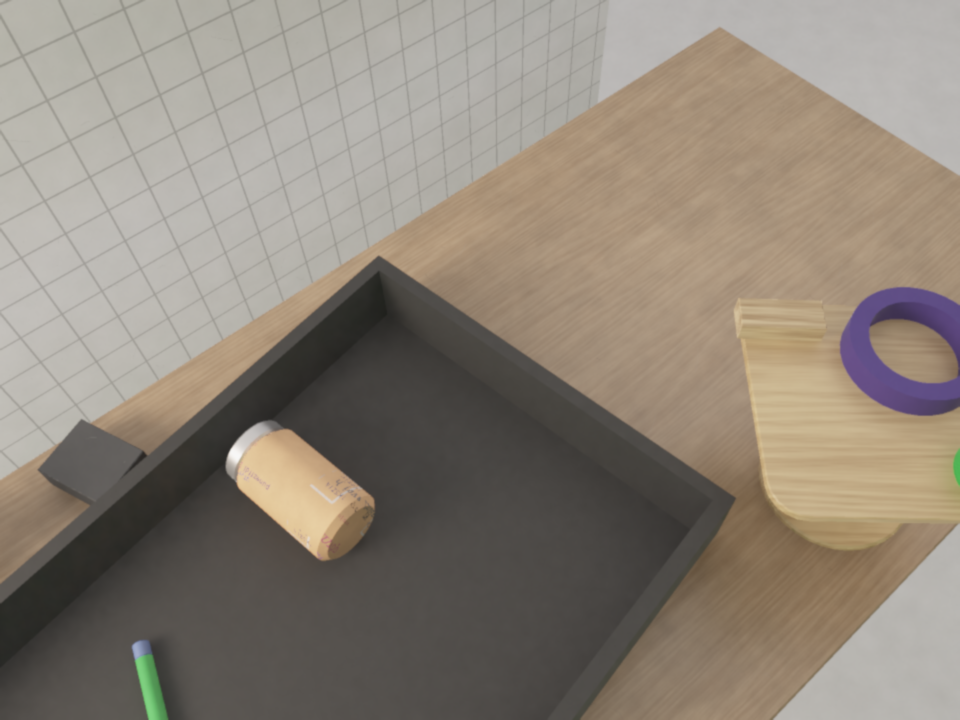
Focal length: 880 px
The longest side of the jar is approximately one hundred thirty-four millimetres.
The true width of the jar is sixty-five millimetres.
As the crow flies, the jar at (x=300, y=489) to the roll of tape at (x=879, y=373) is four hundred sixty-five millimetres.
